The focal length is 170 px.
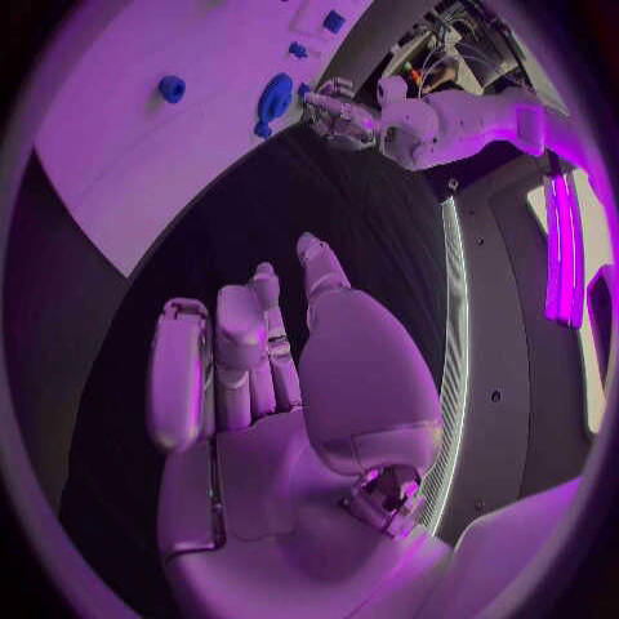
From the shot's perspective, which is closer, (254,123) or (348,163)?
(254,123)

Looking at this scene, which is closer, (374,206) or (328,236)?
(328,236)

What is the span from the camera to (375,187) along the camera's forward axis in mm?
1048

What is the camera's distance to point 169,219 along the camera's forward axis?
0.523 feet

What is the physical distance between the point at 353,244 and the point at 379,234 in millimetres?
265

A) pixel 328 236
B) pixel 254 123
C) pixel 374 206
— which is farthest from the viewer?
pixel 374 206

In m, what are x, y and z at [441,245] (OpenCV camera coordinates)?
(1.572, -0.596, 1.582)

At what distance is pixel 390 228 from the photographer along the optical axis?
3.395 feet

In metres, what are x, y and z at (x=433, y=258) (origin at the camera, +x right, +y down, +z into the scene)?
(1.238, -0.399, 1.371)

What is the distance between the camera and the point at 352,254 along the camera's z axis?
816 millimetres

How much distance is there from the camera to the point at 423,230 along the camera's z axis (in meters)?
1.35

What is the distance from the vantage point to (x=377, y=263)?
902 millimetres

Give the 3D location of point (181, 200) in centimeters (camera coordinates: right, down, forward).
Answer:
(-14.7, -10.4, 15.9)

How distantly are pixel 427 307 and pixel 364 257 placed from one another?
0.72m

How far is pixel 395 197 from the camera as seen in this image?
1.17m

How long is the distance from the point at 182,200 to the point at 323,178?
0.81 metres

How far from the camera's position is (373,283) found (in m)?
0.86

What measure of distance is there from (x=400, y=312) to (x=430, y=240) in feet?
3.18

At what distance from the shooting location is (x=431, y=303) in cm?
118.9

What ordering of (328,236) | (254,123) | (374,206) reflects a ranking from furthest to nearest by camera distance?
1. (374,206)
2. (328,236)
3. (254,123)

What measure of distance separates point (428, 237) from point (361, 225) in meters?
1.04

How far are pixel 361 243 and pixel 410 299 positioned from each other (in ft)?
1.62

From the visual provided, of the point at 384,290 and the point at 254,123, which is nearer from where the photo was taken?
the point at 254,123
